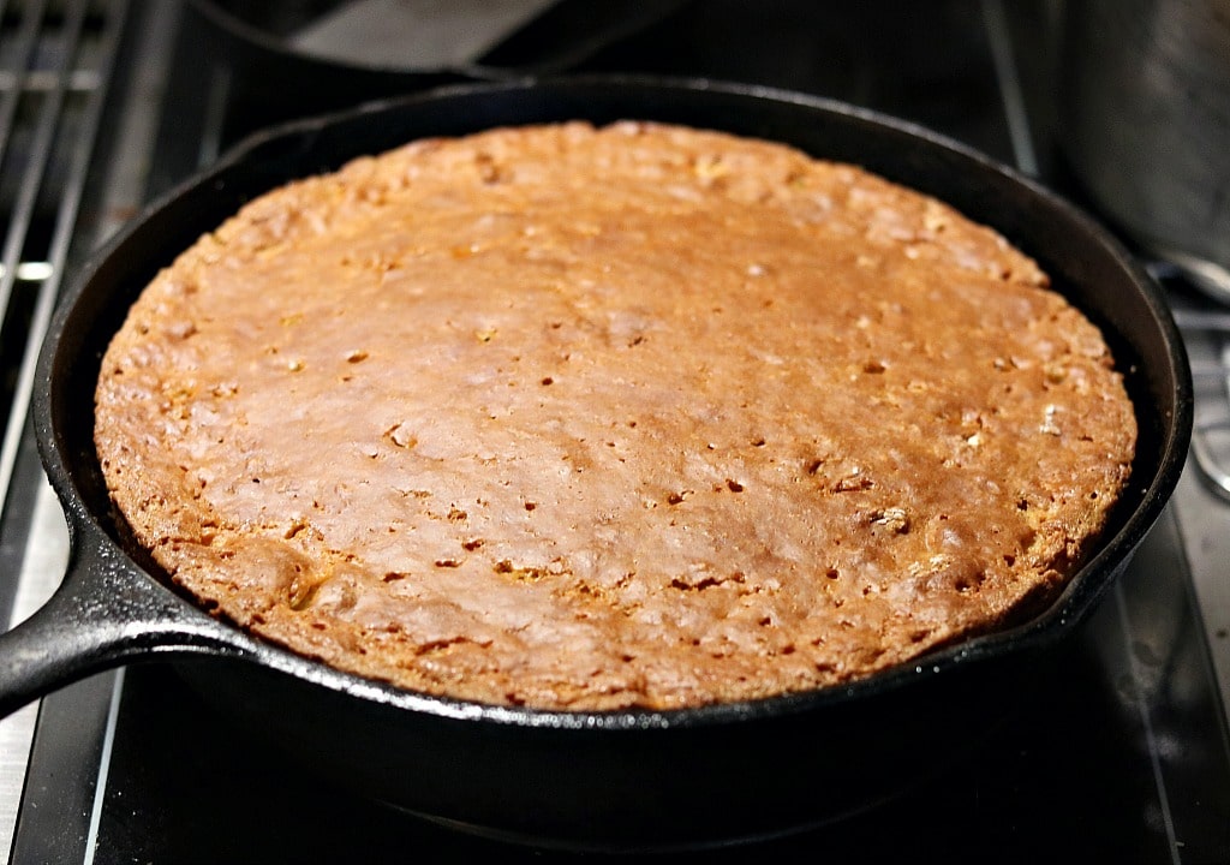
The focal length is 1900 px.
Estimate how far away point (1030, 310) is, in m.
0.508
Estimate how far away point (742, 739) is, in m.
0.393
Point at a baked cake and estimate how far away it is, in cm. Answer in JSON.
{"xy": [613, 417], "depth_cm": 46.5}
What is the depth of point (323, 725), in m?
0.409
